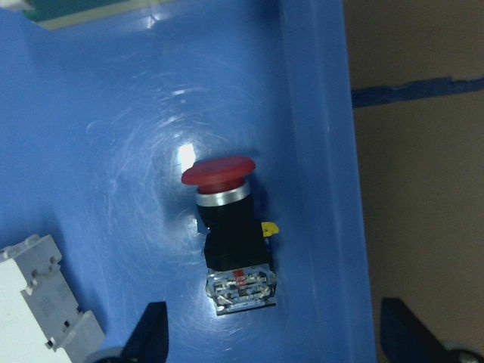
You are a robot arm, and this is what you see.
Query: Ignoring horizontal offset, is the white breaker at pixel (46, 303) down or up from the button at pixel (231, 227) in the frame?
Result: down
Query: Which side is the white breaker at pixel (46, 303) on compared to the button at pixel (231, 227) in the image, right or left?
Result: left
